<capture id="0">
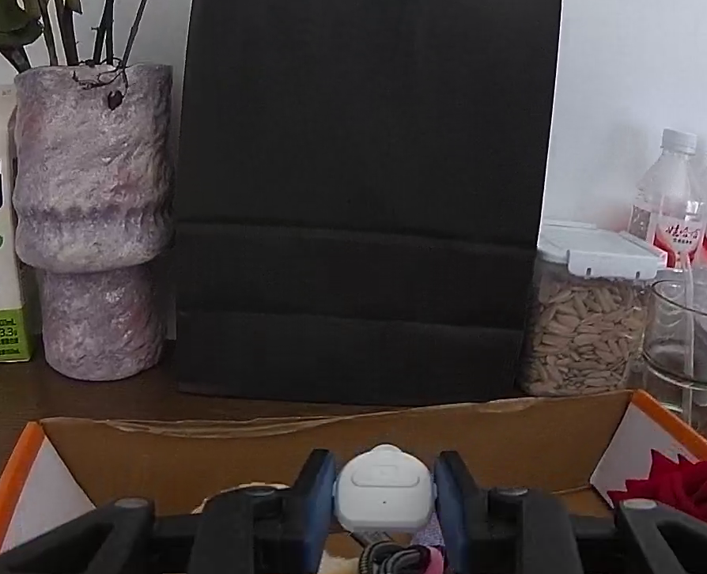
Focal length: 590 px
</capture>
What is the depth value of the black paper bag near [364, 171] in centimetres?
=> approx. 39.6 centimetres
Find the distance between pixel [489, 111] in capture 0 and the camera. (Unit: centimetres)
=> approx. 37.8 centimetres
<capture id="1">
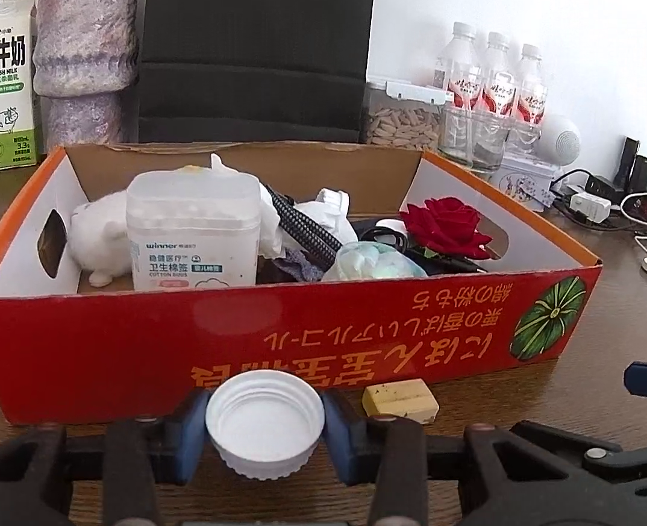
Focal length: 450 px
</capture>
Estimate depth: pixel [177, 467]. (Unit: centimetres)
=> approx. 8.9 centimetres
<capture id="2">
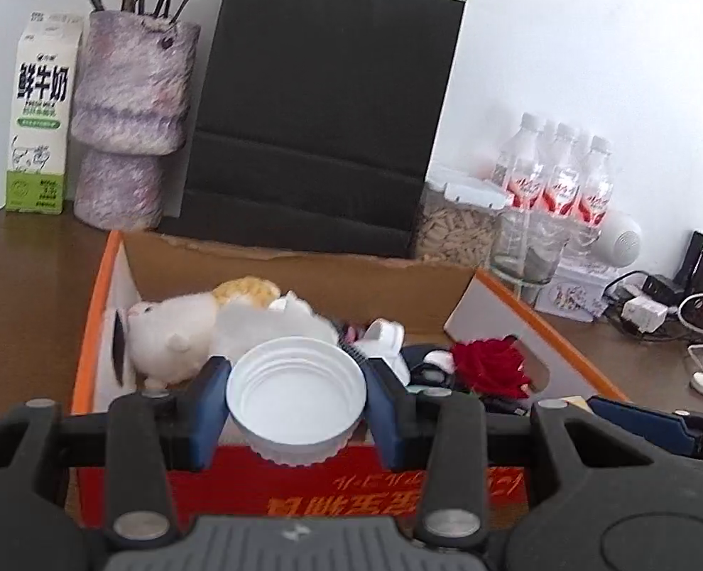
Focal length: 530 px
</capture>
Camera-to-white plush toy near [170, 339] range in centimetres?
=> approx. 31.8 centimetres
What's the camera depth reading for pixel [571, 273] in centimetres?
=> approx. 62.8 centimetres
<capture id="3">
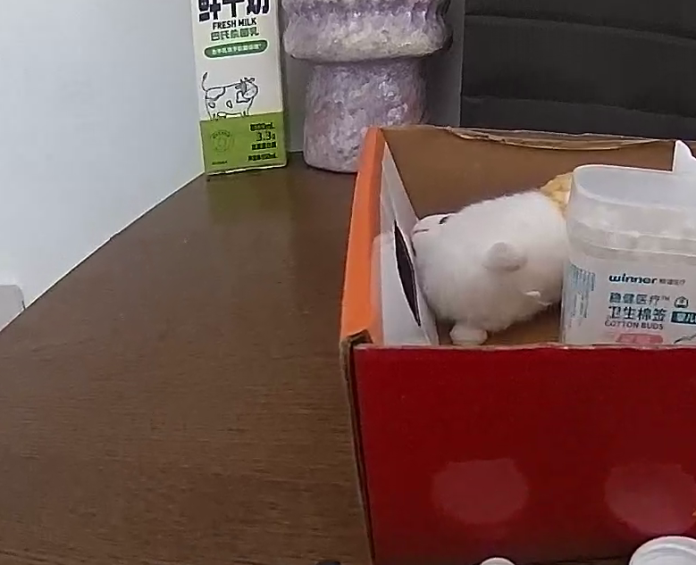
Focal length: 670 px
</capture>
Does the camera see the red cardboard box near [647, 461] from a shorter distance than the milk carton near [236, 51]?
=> yep
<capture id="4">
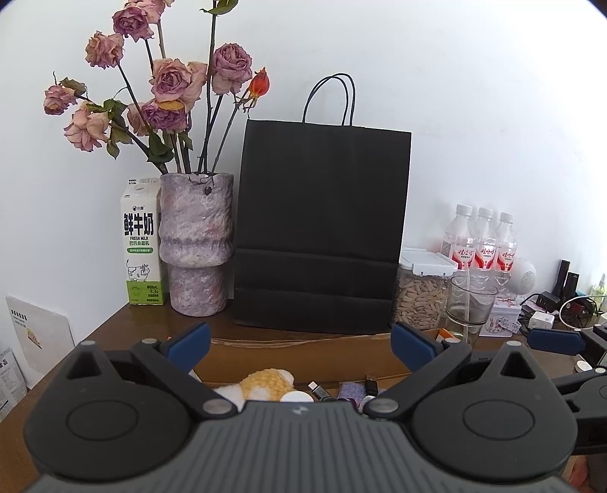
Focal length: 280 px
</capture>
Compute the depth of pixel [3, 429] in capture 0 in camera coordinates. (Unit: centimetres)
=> approx. 36.1 centimetres
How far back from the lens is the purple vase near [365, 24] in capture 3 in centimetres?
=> approx. 47.4 centimetres
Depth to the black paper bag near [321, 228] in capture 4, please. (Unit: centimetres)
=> approx. 42.3 centimetres
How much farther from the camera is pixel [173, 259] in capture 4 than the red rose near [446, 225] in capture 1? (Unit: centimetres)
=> 14.2 centimetres
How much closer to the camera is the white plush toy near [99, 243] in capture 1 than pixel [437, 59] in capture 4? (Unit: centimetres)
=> 18.3 centimetres
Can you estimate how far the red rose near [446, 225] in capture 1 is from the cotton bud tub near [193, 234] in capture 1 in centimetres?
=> approx. 15.7 centimetres
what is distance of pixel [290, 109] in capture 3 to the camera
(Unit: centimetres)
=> approx. 58.2 centimetres
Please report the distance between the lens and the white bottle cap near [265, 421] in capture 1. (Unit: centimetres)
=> approx. 12.8 centimetres
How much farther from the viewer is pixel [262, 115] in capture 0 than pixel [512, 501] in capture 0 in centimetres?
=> approx. 28.7 centimetres
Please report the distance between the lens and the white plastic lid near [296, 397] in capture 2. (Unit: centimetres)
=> approx. 13.4 centimetres
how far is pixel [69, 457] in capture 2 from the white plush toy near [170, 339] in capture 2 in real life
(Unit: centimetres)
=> approx. 23.8 centimetres
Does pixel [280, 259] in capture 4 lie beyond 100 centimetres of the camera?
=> nope
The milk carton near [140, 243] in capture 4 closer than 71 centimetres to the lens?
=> yep
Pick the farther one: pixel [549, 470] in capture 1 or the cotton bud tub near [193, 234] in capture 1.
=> the cotton bud tub near [193, 234] in capture 1
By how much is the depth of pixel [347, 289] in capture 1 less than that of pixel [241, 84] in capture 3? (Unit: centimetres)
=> 37.1 centimetres
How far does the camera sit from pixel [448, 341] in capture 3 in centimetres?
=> approx. 27.1 centimetres
